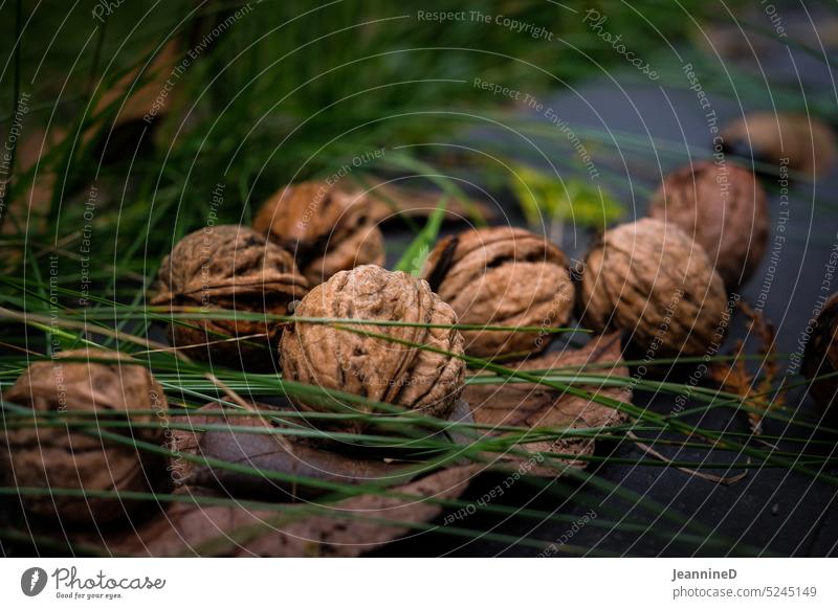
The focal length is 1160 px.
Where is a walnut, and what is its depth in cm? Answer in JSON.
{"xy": [374, 353], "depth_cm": 25.0}
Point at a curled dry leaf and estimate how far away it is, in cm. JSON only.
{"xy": [290, 532], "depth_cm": 23.6}
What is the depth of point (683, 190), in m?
0.341
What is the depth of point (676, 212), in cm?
33.7
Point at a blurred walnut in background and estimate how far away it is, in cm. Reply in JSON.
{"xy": [228, 288], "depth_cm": 28.0}
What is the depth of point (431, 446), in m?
0.249
